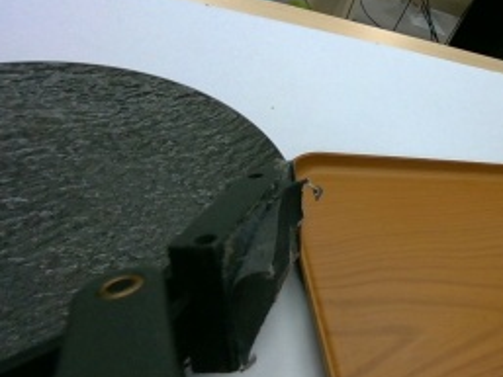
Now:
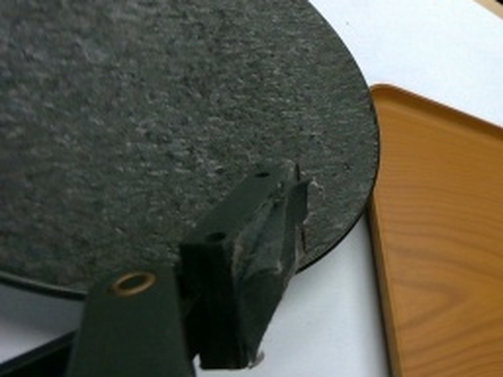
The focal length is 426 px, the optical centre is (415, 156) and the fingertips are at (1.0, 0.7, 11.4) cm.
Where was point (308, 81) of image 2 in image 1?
[227, 171]
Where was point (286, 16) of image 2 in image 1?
[201, 119]
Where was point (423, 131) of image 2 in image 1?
[359, 185]
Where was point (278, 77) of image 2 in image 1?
[198, 174]
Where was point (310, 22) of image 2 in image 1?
[223, 118]
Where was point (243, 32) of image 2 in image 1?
[161, 144]
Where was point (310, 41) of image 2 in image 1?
[226, 135]
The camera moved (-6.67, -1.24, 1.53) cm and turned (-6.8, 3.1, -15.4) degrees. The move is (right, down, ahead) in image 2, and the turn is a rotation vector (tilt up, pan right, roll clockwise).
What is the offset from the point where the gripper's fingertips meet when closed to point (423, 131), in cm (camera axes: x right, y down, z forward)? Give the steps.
In image 1: (359, 185)
Lens distortion: small
With the camera's turn undone = (359, 185) rotated by (6.8, -3.1, 15.4) degrees = (337, 116)
Parallax in x = 337 − 423 = -86 px
Pixels from centre = 337 − 415 = -78 px
Depth = (focal length × move right − pixels from centre × move ahead) ÷ parallax = (426 × (-6.67) − (-78) × 1.53) ÷ (-86) = (-2841.42 − (-119.34)) ÷ (-86) = -2722.08 ÷ (-86) = 31.7 cm
Right of the camera = (x − centre x) × depth ÷ focal length = (423 − 415) × 31.7 ÷ 426 = 0.6 cm
Down from the camera = (y − centre y) × depth ÷ focal length = (131 − 156) × 31.7 ÷ 426 = -1.9 cm
Offset = (right, down, depth) − fingertips = (0.6, -1.9, 31.7) − (1.0, 0.7, 11.4) = (-0.4, -2.6, 20.3) cm
Would closing now pinch that exact spot? no
